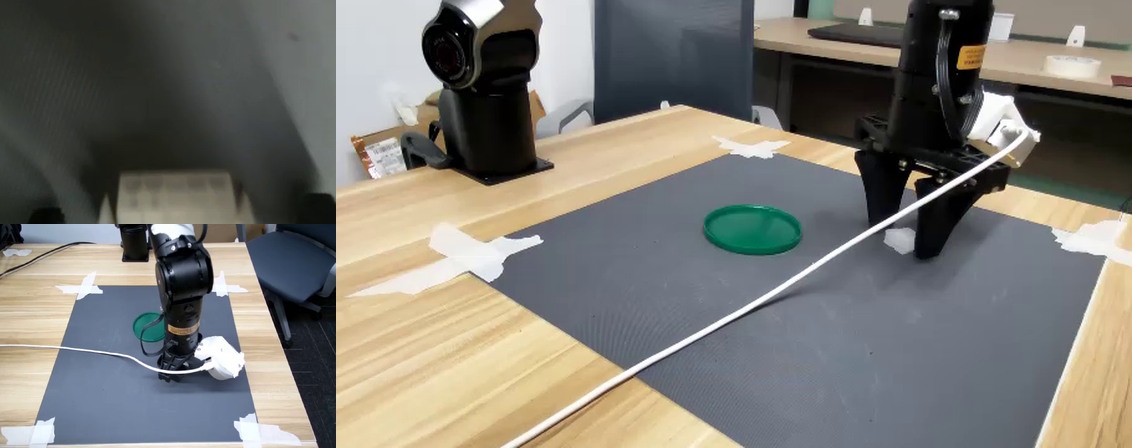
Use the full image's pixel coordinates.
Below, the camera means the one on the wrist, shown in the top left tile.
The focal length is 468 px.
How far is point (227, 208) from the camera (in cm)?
9.5
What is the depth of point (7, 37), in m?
0.09
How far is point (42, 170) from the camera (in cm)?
10.1
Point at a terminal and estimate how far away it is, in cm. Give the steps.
Location: (175, 207)
Endpoints: (102, 205), (251, 205)
Apparent size = 251 - 102 = 149 px
Actual size ≈ 3.1 cm
Distance from the camera = focal length × actual size / apparent size = 468 × 3.1 / 149 = 9.7 cm
